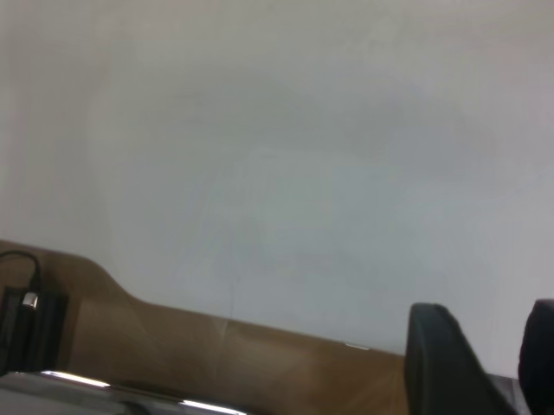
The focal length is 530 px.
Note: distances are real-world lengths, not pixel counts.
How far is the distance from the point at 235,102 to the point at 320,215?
0.119m

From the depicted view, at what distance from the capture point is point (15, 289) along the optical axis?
411 millimetres

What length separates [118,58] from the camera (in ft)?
1.477

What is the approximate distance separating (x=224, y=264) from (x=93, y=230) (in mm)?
107

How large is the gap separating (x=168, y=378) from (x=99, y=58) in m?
0.270

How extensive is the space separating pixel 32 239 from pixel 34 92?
0.126 m

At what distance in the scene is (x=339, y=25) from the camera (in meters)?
0.452

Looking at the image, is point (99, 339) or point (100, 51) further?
point (100, 51)

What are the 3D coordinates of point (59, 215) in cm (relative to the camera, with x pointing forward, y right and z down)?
(42.1, -16.9, 0.3)

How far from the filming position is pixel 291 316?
39.9cm

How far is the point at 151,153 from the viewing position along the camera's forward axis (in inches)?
16.95

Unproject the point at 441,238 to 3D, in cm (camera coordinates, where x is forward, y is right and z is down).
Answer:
(41.0, 13.1, 2.0)

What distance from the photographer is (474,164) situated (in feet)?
1.384

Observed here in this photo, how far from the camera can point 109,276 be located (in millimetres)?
413

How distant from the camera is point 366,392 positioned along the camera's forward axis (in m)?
0.386

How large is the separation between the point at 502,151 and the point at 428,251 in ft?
0.336

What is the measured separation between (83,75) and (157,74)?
2.44 inches

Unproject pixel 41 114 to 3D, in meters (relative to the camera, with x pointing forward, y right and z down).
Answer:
(0.440, -0.191, -0.081)

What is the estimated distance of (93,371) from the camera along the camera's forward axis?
1.297ft
